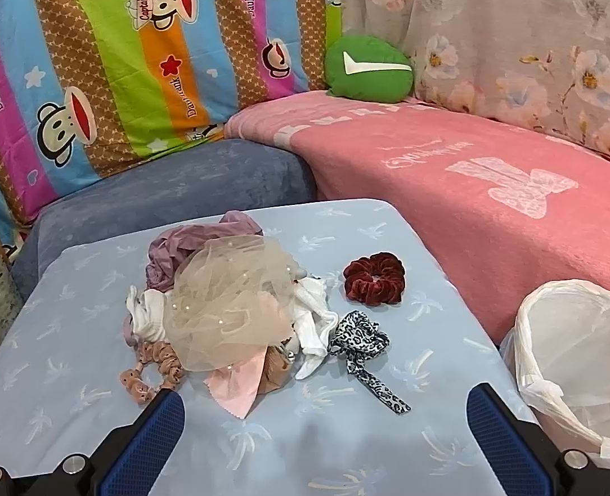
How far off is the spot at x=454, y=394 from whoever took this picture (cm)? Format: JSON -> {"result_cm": 27.1}
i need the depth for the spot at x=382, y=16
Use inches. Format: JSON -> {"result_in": 45.0}
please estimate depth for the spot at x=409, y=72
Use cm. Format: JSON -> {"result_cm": 121.9}
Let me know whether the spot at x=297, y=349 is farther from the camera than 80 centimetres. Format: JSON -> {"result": false}
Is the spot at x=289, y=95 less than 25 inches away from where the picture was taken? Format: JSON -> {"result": false}
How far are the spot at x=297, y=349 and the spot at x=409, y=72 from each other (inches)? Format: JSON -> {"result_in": 50.3}
